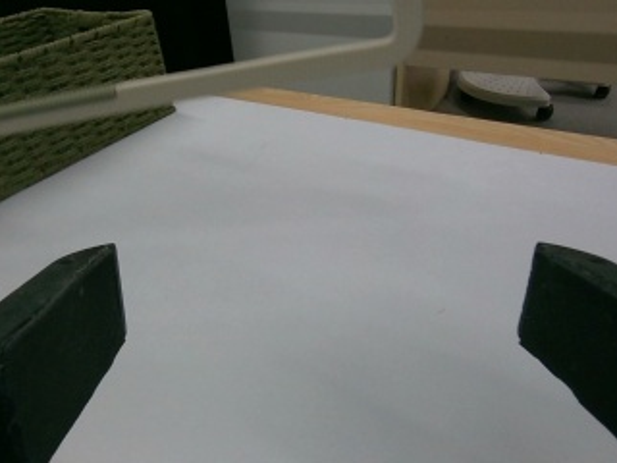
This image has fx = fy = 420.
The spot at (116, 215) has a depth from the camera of 36.4 centimetres.
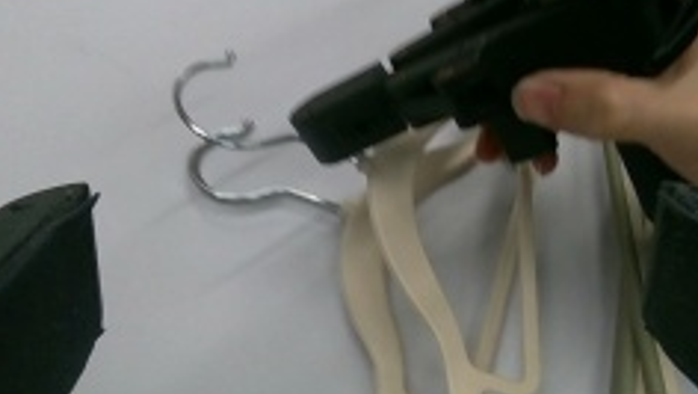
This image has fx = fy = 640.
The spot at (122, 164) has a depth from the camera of 29.5 centimetres.
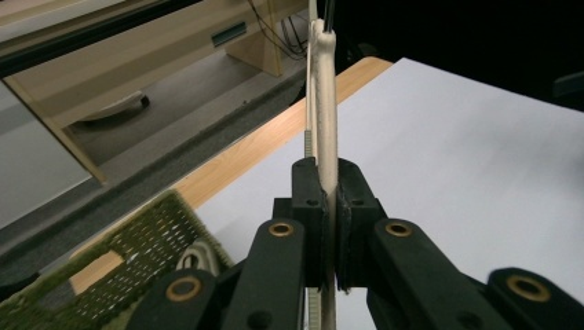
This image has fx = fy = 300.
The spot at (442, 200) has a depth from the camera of 44.4 centimetres.
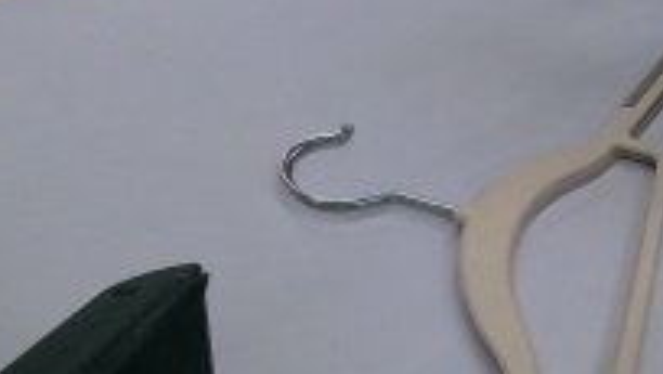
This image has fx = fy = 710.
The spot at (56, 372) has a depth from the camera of 7.2 centimetres.
